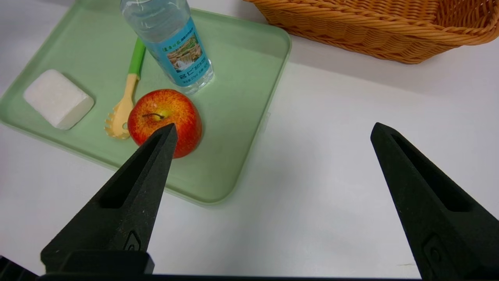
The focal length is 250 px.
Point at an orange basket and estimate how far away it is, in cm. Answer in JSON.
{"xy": [400, 30], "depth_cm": 26.0}
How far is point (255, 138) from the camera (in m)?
0.319
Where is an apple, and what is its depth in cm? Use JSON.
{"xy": [163, 107], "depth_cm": 27.5}
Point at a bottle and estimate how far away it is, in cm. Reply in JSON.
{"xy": [158, 18], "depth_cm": 23.9}
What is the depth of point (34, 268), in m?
0.296
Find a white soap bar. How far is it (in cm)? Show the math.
Pixel: (63, 104)
Edge pixels: (37, 79), (80, 119)
Apparent span = sqrt((80 - 37)^2 + (119 - 79)^2) = 59 px
Real span ≈ 8.5 cm
Depth = focal length * real span / apparent span = 250 * 8.5 / 59 = 36.0 cm
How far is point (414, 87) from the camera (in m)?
0.326
